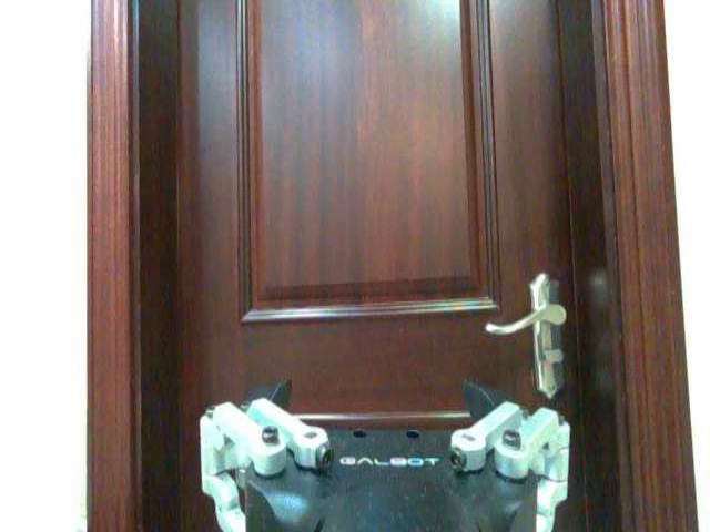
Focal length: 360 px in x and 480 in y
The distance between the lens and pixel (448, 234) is 61.3 centimetres.
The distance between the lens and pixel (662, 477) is 45.5 centimetres.
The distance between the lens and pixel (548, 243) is 59.0 centimetres.
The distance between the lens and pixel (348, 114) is 64.1 centimetres.
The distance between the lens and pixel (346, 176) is 63.8 centimetres.
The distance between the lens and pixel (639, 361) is 46.6 centimetres.
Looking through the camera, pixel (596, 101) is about 50.6 centimetres away.
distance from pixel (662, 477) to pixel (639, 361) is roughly 11.0 centimetres
